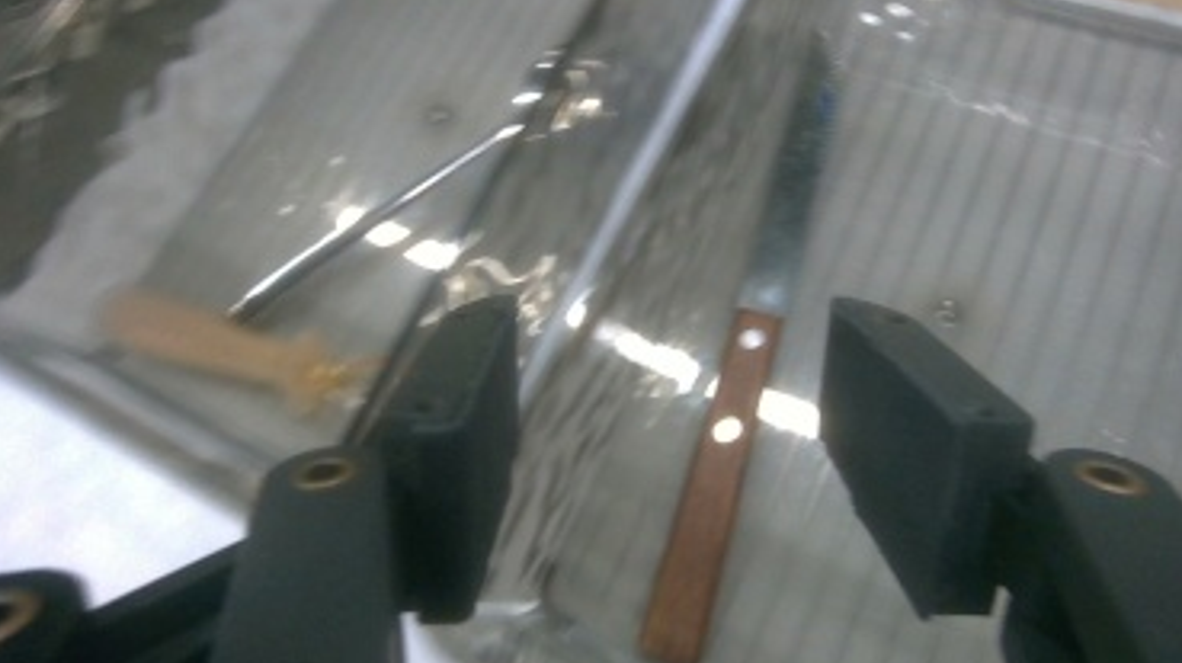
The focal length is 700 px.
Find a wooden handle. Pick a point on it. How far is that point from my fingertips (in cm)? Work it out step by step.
Where the fingertips would meet: at (662, 342), depth ≈ 11.2 cm
Wooden handle: at (677, 622), depth ≈ 18.2 cm
Forward = object depth − fingertip depth = 18.2 − 11.2 = 7.0 cm
Right of the fingertips ≈ 0.9 cm
Down from the fingertips ≈ 7.8 cm
Straight-line distance = √(forward² + right² + down²) = √(7.0² + 0.9² + 7.8²) = 10.5 cm
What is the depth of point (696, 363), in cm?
21.1
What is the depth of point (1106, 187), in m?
0.213
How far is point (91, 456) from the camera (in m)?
0.232
